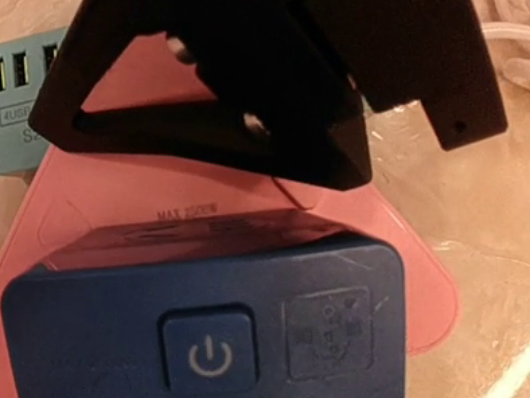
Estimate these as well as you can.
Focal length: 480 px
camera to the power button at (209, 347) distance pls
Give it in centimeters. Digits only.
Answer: 6.2
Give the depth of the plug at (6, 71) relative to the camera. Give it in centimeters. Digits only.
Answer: 15.9
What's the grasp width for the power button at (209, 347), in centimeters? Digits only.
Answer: 1.2
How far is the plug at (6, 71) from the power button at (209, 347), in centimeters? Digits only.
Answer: 13.7
